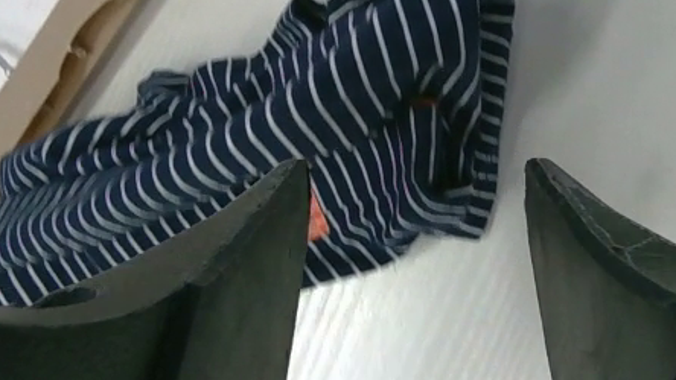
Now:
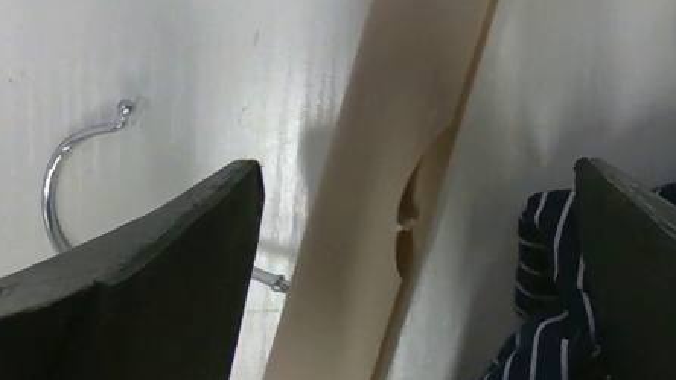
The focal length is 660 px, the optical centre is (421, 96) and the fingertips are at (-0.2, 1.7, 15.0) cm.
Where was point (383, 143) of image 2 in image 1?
[77, 2]
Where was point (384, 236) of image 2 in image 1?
[60, 53]
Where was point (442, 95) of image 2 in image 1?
out of view
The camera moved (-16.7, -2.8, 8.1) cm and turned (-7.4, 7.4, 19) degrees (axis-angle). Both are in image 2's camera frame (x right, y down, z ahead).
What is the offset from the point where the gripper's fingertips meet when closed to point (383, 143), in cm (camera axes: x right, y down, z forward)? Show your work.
In image 1: (77, 2)
Lens distortion: small
Without the rotation = (77, 2) rotated by (7.4, -7.4, -19) degrees = (-74, 48)
Shift in x = -74 - 383 = -457 px
Pixels from centre = -74 - 421 = -495 px
Depth = (focal length * move right - pixels from centre * move ahead) / shift = (660 * (-16.7) - (-495) * 8.1) / (-457) = (-11022 - (-4009.5)) / (-457) = -7012.5 / (-457) = 15.3 cm
Right of the camera = (x - centre x) * depth / focal length = (383 - 421) * 15.3 / 660 = -0.9 cm
Down from the camera = (y - centre y) * depth / focal length = (143 - 96) * 15.3 / 660 = 1.1 cm
From the fingertips = (right, down, depth) - fingertips = (-0.9, 1.1, 15.3) - (-0.2, 1.7, 15.0) = (-0.7, -0.6, 0.3) cm
Is that point where the fingertips would close? maybe
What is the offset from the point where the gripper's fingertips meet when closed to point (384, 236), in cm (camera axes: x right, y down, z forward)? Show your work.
In image 1: (60, 53)
Lens distortion: small
Without the rotation = (60, 53) rotated by (7.4, -7.4, -19) degrees = (-69, 107)
Shift in x = -69 - 384 = -453 px
Pixels from centre = -69 - 421 = -490 px
Depth = (focal length * move right - pixels from centre * move ahead) / shift = (660 * (-16.7) - (-490) * 8.1) / (-453) = (-11022 - (-3969)) / (-453) = -7053 / (-453) = 15.6 cm
Right of the camera = (x - centre x) * depth / focal length = (384 - 421) * 15.6 / 660 = -0.9 cm
Down from the camera = (y - centre y) * depth / focal length = (236 - 96) * 15.6 / 660 = 3.3 cm
From the fingertips = (right, down, depth) - fingertips = (-0.9, 3.3, 15.6) - (-0.2, 1.7, 15.0) = (-0.7, 1.6, 0.6) cm
Is that point where the fingertips would close? maybe
